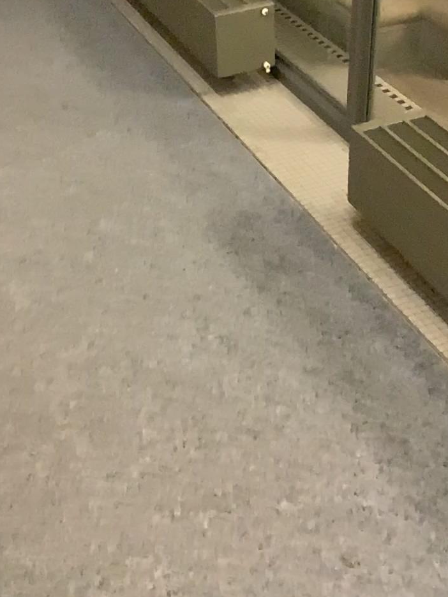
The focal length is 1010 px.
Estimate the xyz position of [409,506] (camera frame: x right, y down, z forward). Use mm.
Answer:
(319, 354, 1818)

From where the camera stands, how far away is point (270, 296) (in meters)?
2.30

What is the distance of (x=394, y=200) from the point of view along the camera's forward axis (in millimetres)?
2314

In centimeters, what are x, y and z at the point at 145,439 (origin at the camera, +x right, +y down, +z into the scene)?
(-15, 26, 197)

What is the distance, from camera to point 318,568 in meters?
1.72

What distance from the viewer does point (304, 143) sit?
2.87 m

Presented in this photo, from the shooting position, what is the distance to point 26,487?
1.87 meters

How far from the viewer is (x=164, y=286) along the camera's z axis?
234cm

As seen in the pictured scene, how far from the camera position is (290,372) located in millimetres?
2103

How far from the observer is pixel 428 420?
1982 mm

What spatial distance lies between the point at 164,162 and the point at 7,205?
1.50 feet

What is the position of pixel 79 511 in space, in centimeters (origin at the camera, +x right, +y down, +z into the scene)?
(-25, 37, 183)

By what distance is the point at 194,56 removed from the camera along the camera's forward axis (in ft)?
10.6
